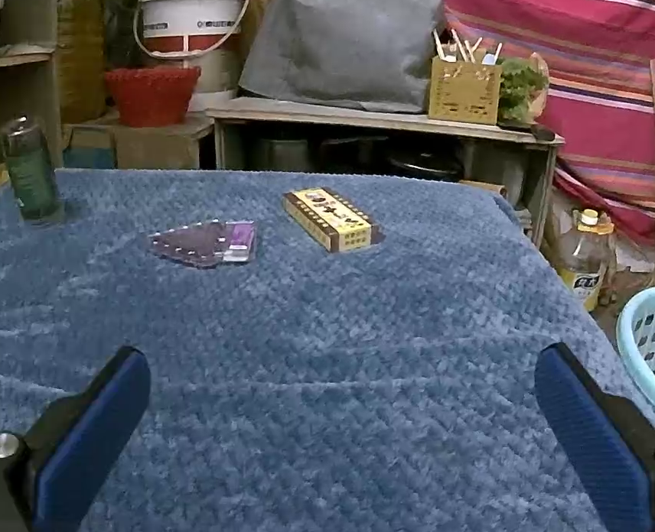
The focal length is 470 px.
Q: Which of the spot at [26, 224] and the spot at [290, 117] is at the front, depth-wise?
A: the spot at [26, 224]
Q: What's the depth of the spot at [605, 280] in this frame? No need to be exact. Say it as you would aloud.
A: forty-nine inches
Q: Am I right that the spot at [146, 524] is closer to the camera than the spot at [27, 484], or not?
A: no
Q: which is nearer, the spot at [12, 267] or the spot at [607, 289]
A: the spot at [12, 267]
Q: What's the 3D distance the spot at [12, 267] to the spot at [607, 289]? No need to be exact. Say it as you would aloud.
A: fifty-eight inches
Q: Determine the distance from the spot at [27, 484] to the spot at [605, 280]. No need to be exact. Say it as you would aloud.
A: fifty-eight inches
